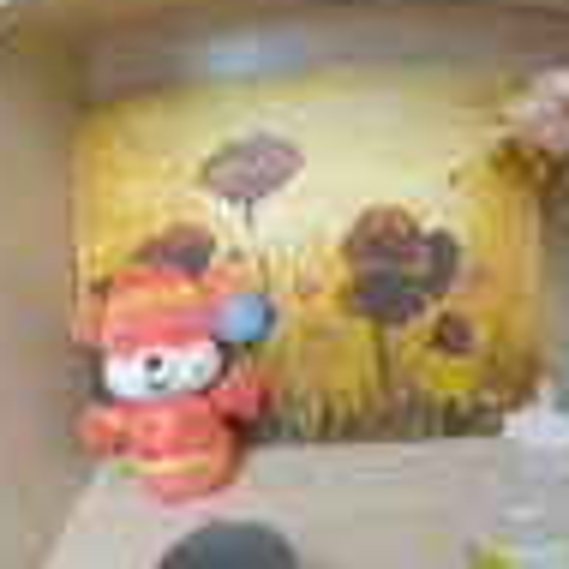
Is the point at (146, 158) less than 100 centimetres from the camera?
a: Yes
b: No
Answer:
a
Can you measure the point at (194, 440) to the point at (146, 158)?
a: 15.2 centimetres
b: 30.0 centimetres
Answer:
b
Is the point at (194, 440) more remote from the camera than the point at (566, 266)?
a: No
b: Yes
Answer:
a
Distance of the point at (446, 248) from camera < 120 centimetres?
a: Yes
b: No
Answer:
a
What depth would a depth sensor at the camera report for the point at (566, 344)?
a: 58.2 centimetres
b: 32.9 centimetres
Answer:
a
